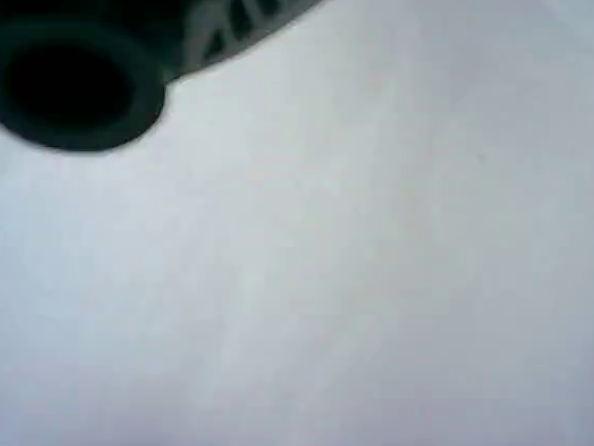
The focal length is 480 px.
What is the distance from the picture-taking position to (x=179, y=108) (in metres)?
0.206

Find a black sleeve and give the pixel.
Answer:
[67, 82]

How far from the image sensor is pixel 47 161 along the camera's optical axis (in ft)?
0.709

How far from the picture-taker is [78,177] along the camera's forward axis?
218 mm

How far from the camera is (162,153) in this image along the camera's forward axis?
0.700 feet

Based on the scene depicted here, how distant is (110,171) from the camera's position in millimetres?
217

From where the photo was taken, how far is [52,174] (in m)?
0.218

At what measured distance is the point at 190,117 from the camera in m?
0.208

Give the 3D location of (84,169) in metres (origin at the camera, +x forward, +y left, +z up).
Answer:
(0.217, 0.097, 0.024)

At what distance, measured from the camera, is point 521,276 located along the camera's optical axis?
232 mm
